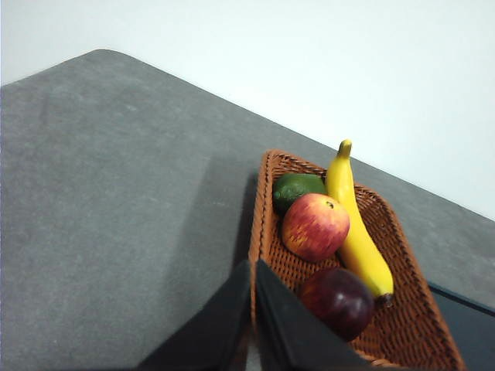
**Is the plum positioned to the left or right of the gripper in this frame?**
right

**Is the red-orange apple positioned to the left or right of the gripper in this frame?**
right

**Is the green fruit positioned to the left or right of the gripper in this frame?**
right

**Estimate the vertical offset, in the gripper's own frame, from the end-effector axis to the plum. Give it in m. Leave out the unit. Positive means up.**
-0.120

**What depth does the camera see the plum at? Give it in m. Leave out the unit.**
0.289

**fingertips to the green fruit, forward component along the gripper's axis only? Give it in m. Leave out the unit.**
0.290

**What is the depth gap between the gripper fingertips and the red-orange apple, along the approach direction only? Give it in m. Leave out the unit.**
0.219

